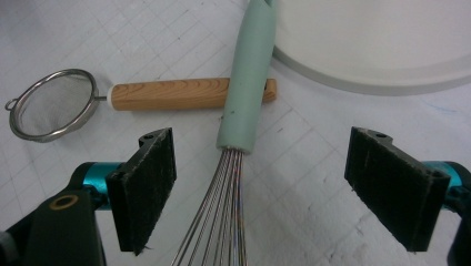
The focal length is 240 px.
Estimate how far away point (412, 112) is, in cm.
14.7
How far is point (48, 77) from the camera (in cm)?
20.8
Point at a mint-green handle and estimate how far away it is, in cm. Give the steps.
Position in the image: (256, 39)
Endpoints: (233, 71), (265, 77)
Size in pixels = sqrt((265 - 233)^2 + (77 - 71)^2) = 33 px
Real size: about 2.0 cm
Depth = focal length * real size / size in pixels = 240 * 2.0 / 33 = 14.5 cm
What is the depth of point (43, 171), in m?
0.202
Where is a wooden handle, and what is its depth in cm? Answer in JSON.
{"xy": [186, 93], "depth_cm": 16.7}
